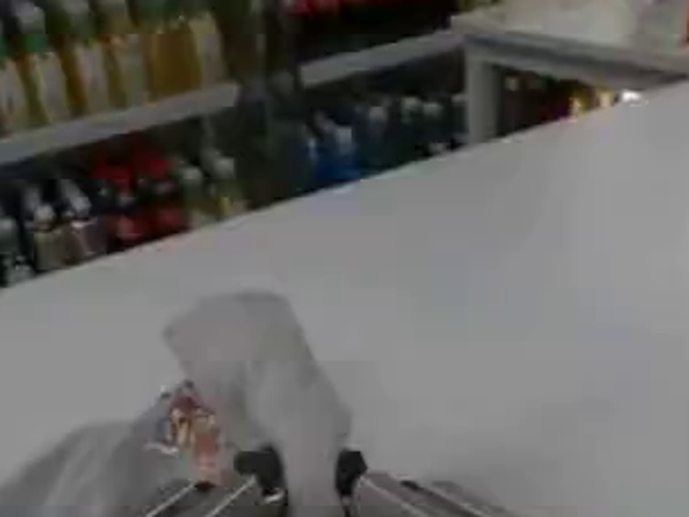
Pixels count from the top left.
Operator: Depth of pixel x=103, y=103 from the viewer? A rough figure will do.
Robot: Approximately 129 cm.
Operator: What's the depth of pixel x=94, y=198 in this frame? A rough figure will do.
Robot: Its depth is about 138 cm.
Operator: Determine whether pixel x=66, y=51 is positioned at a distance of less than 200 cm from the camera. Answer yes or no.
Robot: Yes.
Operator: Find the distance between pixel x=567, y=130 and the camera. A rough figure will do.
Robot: Approximately 79 cm.
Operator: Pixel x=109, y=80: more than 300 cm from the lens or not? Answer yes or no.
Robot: No.
